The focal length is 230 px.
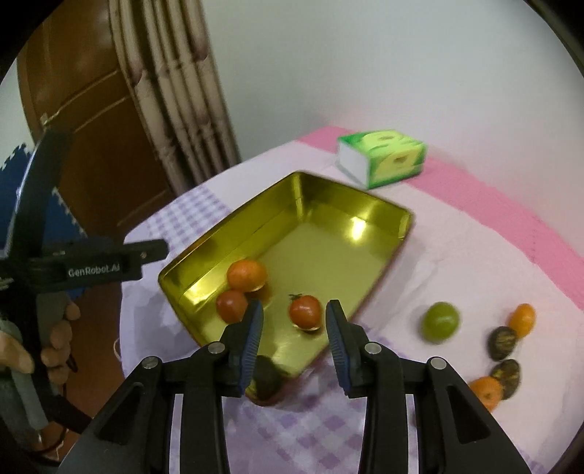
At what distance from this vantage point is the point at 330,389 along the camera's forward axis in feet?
0.525

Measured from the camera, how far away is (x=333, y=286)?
0.230 metres

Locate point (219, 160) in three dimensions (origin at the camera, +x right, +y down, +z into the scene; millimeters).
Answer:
(-387, -452, 1082)

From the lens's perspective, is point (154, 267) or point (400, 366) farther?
point (154, 267)

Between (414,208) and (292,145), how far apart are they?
32.7 cm

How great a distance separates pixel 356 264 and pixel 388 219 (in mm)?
68

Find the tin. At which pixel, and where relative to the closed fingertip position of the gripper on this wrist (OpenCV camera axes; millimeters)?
(329, 204), offset (50, -96, 182)

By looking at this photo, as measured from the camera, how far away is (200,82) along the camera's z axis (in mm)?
803

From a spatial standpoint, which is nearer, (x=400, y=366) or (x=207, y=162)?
(x=400, y=366)

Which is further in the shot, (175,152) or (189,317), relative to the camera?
(175,152)

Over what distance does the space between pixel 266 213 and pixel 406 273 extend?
192 mm

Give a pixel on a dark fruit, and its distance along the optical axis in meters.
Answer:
[268,377], 0.175 meters

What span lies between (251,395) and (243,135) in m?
1.104

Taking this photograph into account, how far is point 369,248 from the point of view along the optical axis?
0.837 feet

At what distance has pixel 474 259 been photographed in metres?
0.220

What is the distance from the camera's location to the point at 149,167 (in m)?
0.987

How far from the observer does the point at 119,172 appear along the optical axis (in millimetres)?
870

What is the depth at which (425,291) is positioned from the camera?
0.680 feet

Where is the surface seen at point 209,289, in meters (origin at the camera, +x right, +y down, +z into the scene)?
(-0.097, 0.050, 0.246)
